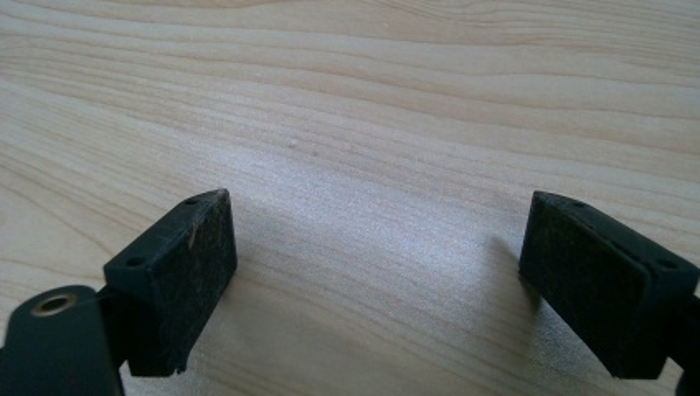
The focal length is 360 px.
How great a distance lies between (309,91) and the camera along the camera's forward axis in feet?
0.42

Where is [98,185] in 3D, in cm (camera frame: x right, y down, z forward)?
(-7.8, -0.4, 11.1)

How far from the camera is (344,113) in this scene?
125mm

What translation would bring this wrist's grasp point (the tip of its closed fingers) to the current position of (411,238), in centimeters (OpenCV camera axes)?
(0.9, 0.5, -0.8)

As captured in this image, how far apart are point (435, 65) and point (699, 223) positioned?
97 mm

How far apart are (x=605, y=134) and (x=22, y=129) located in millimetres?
198

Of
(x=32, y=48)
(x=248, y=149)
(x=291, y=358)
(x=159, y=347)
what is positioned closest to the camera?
(x=159, y=347)

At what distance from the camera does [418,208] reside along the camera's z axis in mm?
108

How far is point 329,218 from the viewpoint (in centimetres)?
10.7

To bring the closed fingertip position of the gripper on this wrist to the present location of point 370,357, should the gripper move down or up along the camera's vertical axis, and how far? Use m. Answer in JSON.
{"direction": "down", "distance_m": 0.033}

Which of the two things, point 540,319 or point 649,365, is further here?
point 540,319

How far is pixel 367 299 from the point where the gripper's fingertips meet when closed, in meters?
0.03

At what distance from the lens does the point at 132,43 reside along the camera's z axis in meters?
0.14

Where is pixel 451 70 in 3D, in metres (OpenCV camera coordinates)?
(0.038, -0.048, 0.135)

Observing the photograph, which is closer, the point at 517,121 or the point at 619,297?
the point at 619,297

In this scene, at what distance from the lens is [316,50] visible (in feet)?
0.46

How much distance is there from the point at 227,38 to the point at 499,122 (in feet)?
0.36

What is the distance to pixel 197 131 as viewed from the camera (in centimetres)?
12.1

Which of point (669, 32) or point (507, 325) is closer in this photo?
point (507, 325)

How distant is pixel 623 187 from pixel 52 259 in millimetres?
172

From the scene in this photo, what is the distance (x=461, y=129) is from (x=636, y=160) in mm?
58

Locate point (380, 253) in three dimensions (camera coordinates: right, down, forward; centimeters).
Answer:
(0.9, 1.6, 10.2)

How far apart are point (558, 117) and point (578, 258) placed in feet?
0.24

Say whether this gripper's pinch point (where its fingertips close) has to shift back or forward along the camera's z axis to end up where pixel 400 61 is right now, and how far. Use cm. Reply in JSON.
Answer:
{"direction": "forward", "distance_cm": 2.4}

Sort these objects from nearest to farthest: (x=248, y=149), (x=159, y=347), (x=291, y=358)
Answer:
1. (x=159, y=347)
2. (x=291, y=358)
3. (x=248, y=149)

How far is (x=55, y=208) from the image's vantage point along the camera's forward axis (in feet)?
0.35

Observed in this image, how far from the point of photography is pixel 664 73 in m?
0.14
